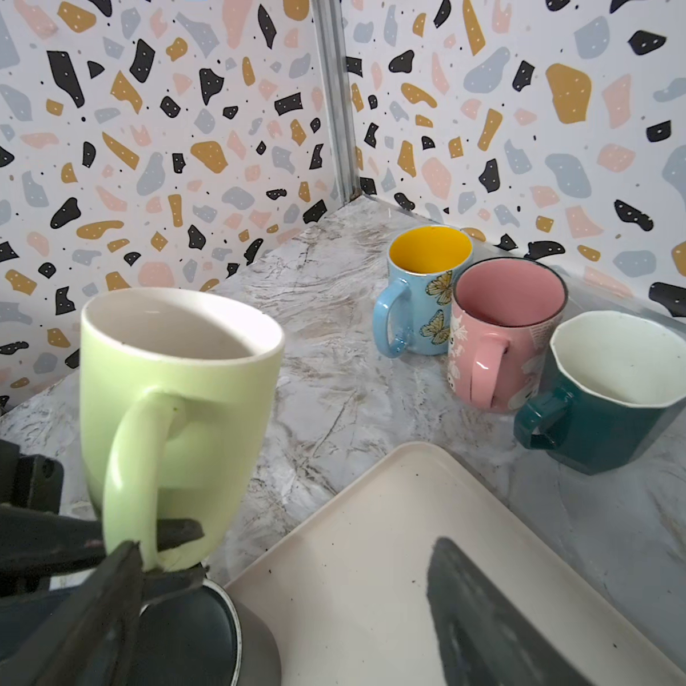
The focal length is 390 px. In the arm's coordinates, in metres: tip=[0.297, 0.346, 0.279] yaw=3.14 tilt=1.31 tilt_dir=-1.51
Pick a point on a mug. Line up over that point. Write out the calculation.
Mug: at (623, 379)
Going straight down, the gripper lands: below the image
Offset right in the image ≈ 0.230 m
Offset up in the image ≈ 0.160 m
Image right, in the arm's axes = (cos(yaw), sin(yaw)) = (cos(3.14), sin(3.14)) = (-1.000, 0.002)
Image up, in the arm's axes = (-sin(yaw), cos(yaw)) = (-0.002, -1.000)
Move = offset right * image right + offset up * image up = 0.230 * (-1.000, 0.002) + 0.160 * (-0.002, -1.000) = (-0.230, -0.160) m
New position = tip + move = (0.297, 0.346) + (-0.230, -0.160) = (0.067, 0.186) m
Distance to move = sqrt((-0.230)^2 + (-0.160)^2) = 0.280 m
Already lined up (within 0.02 m)? 0.280 >= 0.02, so no
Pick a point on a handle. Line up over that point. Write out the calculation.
Handle: at (543, 410)
Going straight down, the gripper lands: below the image
Offset right in the image ≈ 0.156 m
Offset up in the image ≈ 0.133 m
Image right, in the arm's axes = (cos(yaw), sin(yaw)) = (cos(3.14), sin(3.14)) = (-1.000, 0.002)
Image up, in the arm's axes = (-sin(yaw), cos(yaw)) = (-0.002, -1.000)
Move = offset right * image right + offset up * image up = 0.156 * (-1.000, 0.002) + 0.133 * (-0.002, -1.000) = (-0.156, -0.133) m
New position = tip + move = (0.297, 0.346) + (-0.156, -0.133) = (0.141, 0.213) m
Distance to move = sqrt((-0.156)^2 + (-0.133)^2) = 0.205 m
Already lined up (within 0.02 m)? 0.205 >= 0.02, so no
